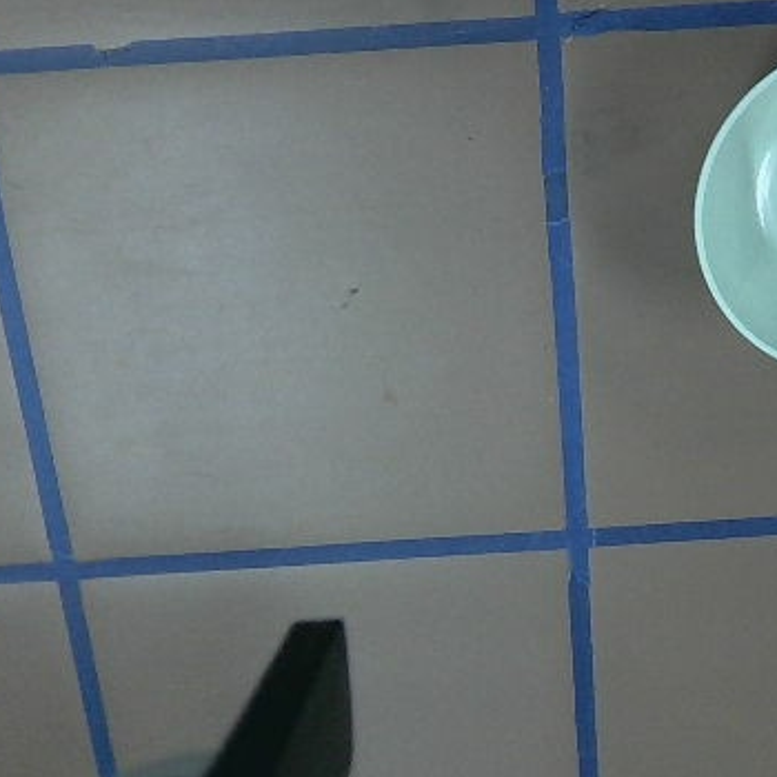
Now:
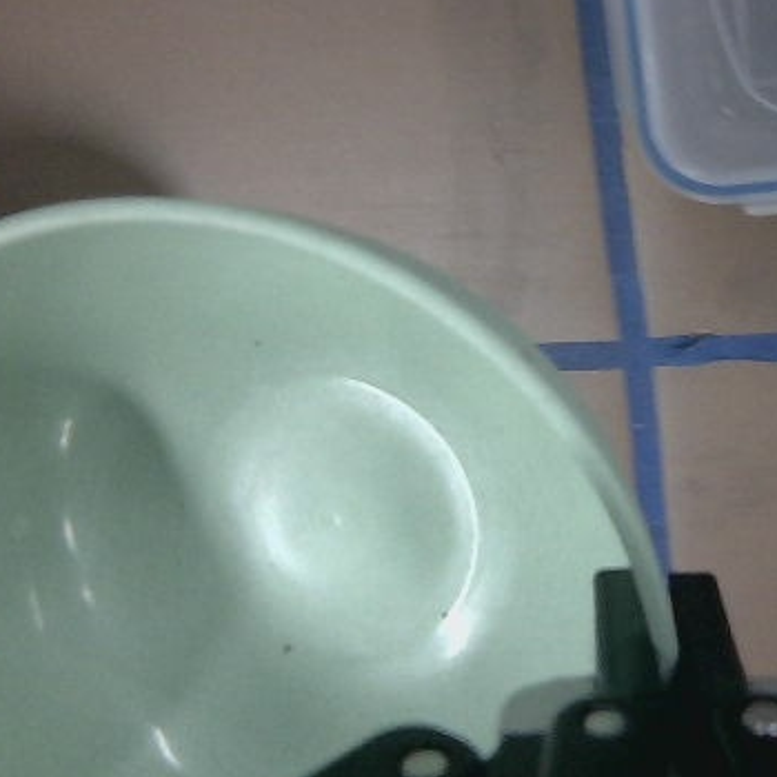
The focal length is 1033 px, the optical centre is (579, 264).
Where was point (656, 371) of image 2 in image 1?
[562, 41]
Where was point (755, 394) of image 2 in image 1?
[639, 57]
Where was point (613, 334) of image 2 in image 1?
[529, 10]
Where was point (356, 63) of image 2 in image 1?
out of view
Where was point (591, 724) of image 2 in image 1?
on the gripper
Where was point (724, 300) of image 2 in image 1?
out of view
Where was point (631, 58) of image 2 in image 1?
out of view
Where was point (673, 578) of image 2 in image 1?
on the gripper
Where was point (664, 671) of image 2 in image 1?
on the gripper
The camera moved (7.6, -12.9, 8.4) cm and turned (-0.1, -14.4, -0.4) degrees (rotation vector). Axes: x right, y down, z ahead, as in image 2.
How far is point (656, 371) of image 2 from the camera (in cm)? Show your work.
Match in image 1: (562, 41)
Lens distortion: small
Without the rotation = (562, 41) rotated by (0.1, 14.4, 0.4) degrees = (828, 34)
Shift in y = 34 - 371 = -337 px
Pixels from centre = 34 - 264 = -230 px
Depth = (focal length * move down - pixels from centre * move ahead) / shift = (1033 * (-12.9) - (-230) * 8.4) / (-337) = (-13325.7 - (-1932)) / (-337) = -11393.7 / (-337) = 33.8 cm
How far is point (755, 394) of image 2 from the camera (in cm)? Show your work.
Match in image 1: (639, 57)
Lens distortion: small
Without the rotation = (639, 57) rotated by (0.1, 14.4, 0.4) degrees = (911, 46)
Shift in y = 46 - 394 = -348 px
Pixels from centre = 46 - 264 = -218 px
Depth = (focal length * move down - pixels from centre * move ahead) / shift = (1033 * (-12.9) - (-218) * 8.4) / (-348) = (-13325.7 - (-1831.2)) / (-348) = -11494.5 / (-348) = 33.0 cm
